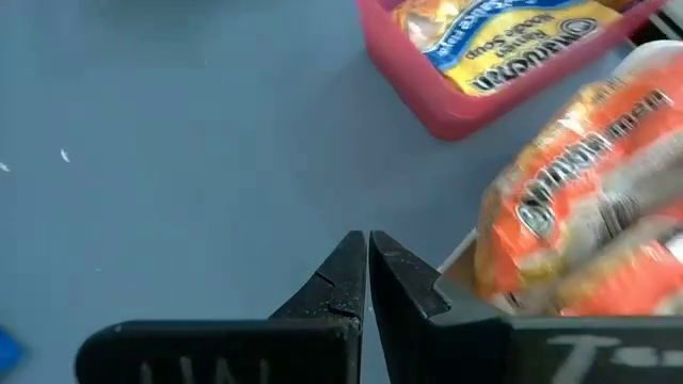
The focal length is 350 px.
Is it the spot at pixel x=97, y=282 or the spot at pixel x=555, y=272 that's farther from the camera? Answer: Farther: the spot at pixel x=97, y=282
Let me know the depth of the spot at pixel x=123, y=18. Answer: That's 0.316 m.
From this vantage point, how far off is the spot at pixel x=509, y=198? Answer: Somewhere near 0.139 m.
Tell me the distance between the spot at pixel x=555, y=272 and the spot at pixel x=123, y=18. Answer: It comes to 0.383 m.
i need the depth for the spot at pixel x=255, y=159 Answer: Approximately 0.256 m.
